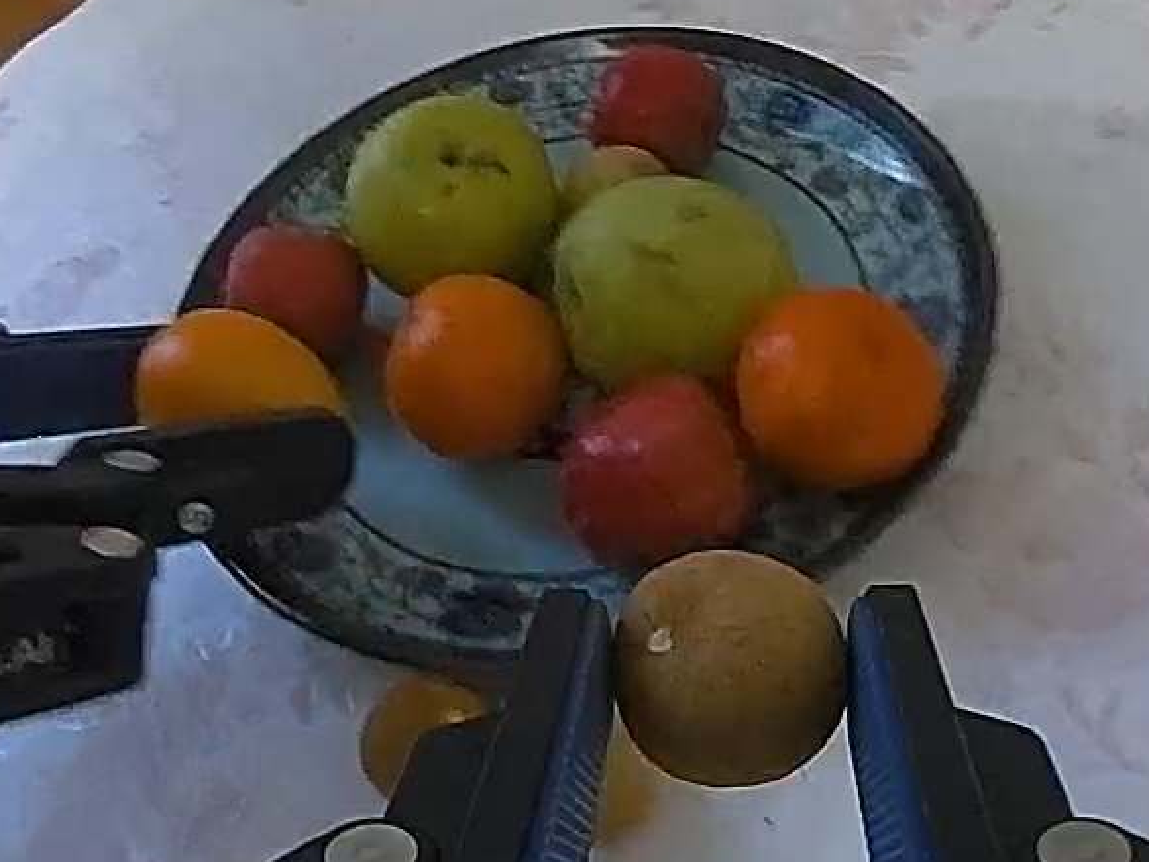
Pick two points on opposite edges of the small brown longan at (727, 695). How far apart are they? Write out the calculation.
True span ≈ 2.4 cm
Edges: (727, 550), (727, 790)
Apparent span = 790 - 550 = 240 px
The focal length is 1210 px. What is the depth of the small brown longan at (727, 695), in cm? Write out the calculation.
Depth = focal length × true span / apparent span = 1210 × 2.4 / 240 = 12.1 cm
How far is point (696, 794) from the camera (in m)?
0.191
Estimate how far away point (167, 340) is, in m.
0.197
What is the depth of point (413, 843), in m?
0.078
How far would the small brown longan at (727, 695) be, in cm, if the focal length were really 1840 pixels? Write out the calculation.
Depth = focal length × true span / apparent span = 1840 × 2.4 / 240 = 18.4 cm
